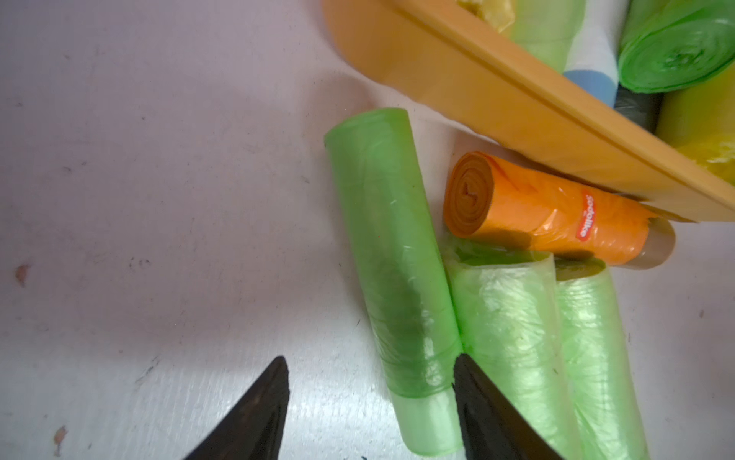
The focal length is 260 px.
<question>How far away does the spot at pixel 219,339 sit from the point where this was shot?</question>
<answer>4.7 inches</answer>
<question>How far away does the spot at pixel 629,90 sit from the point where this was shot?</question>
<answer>6.2 inches</answer>
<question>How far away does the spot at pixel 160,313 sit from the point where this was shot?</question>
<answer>4.4 inches</answer>
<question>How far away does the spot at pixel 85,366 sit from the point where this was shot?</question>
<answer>4.1 inches</answer>
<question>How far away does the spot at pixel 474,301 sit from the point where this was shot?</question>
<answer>4.6 inches</answer>
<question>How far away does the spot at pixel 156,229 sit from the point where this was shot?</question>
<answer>4.5 inches</answer>
